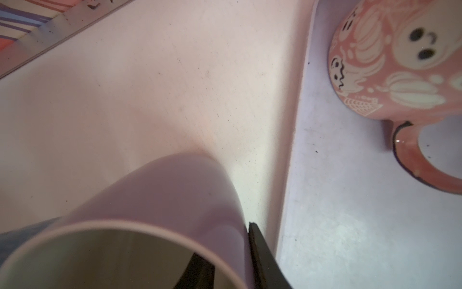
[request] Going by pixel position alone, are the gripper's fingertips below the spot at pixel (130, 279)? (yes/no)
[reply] no
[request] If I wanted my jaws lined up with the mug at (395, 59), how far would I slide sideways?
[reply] right 0.080 m
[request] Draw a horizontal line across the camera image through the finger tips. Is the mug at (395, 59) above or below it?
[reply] above
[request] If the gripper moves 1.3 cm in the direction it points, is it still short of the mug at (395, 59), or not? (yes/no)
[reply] yes
